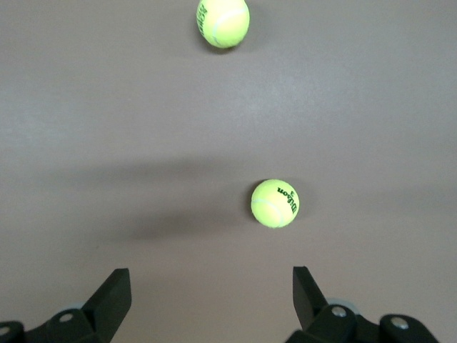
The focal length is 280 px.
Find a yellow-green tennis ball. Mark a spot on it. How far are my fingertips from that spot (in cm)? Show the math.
Where the fingertips would meet: pixel (211, 273), depth ≈ 16.4 cm
Yellow-green tennis ball: pixel (223, 19), depth ≈ 33.0 cm
Ahead = object depth − fingertip depth = 33.0 − 16.4 = 16.6 cm
Right of the fingertips ≈ 0.2 cm
Down from the fingertips ≈ -24.4 cm
Distance = √(ahead² + right² + down²) = √(16.6² + 0.2² + (-24.4)²) = 29.5 cm
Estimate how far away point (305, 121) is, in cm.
40.8
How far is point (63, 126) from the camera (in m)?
0.404
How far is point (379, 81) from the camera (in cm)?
39.9
